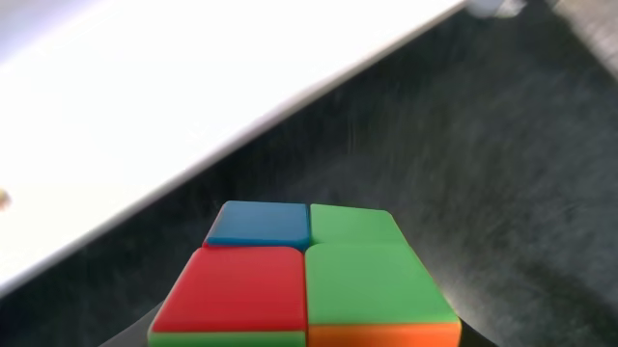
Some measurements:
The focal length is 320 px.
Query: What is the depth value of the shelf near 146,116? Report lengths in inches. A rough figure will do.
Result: 9
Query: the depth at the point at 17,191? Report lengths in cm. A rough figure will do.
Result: 23
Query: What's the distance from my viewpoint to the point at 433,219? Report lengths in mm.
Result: 281
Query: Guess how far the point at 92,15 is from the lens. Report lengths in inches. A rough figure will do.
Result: 10
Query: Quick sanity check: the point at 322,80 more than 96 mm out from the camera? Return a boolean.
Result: true
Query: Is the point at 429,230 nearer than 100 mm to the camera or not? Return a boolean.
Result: false
